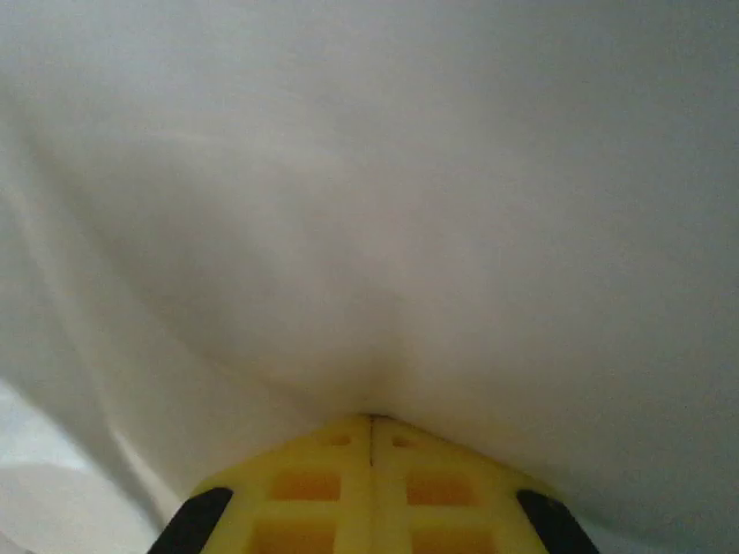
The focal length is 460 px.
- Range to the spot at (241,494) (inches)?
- Around 2.5 inches.
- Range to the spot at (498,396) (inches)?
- Around 2.8 inches.
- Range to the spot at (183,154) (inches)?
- Around 2.7 inches.
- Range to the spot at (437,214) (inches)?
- Around 2.2 inches.
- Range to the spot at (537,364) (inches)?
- Around 2.6 inches.
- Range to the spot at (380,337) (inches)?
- Around 3.0 inches.
